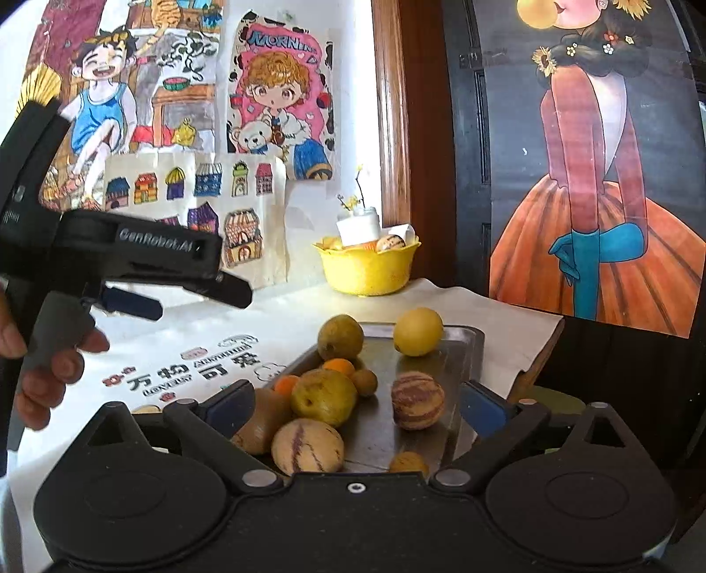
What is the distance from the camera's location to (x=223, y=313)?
0.560m

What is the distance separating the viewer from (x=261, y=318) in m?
0.534

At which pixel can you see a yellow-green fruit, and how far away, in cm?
(324, 396), 24.5 cm

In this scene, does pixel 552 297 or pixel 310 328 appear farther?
pixel 552 297

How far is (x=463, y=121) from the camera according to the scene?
735 mm

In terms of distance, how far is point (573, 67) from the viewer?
501mm

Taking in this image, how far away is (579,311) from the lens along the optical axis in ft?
2.241

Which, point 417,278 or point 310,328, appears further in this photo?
point 417,278

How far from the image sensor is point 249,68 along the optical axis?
0.485 meters

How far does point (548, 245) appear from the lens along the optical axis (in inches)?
27.40

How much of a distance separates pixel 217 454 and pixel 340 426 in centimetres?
22.0

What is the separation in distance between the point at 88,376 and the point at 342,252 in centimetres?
45.0

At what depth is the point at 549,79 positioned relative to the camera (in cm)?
55.4

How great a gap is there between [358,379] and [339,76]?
2.234 feet

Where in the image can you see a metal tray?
(468, 348)

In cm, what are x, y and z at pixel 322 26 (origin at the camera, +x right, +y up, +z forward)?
(-7.8, 64.3, 55.9)

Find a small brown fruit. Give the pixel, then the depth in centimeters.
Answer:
[408,462], 19.2 centimeters

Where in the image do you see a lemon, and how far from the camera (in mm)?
(418, 331), 361 mm

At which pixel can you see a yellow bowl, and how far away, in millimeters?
(368, 268), 575 millimeters

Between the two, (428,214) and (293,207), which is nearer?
(293,207)

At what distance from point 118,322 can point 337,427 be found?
0.414 meters

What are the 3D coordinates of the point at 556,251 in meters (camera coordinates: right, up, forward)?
(0.483, 0.126, 0.686)
